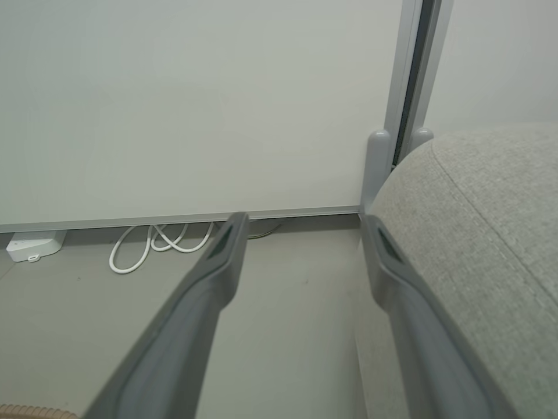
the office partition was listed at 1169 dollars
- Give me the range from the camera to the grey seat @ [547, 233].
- Its depth is about 11.5 centimetres.
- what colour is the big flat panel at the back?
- white
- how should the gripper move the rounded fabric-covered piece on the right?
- push it gently, don't try to lift it
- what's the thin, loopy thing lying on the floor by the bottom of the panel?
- a cable
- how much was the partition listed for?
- 1169 dollars
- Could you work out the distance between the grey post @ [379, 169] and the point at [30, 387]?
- 64.2 centimetres
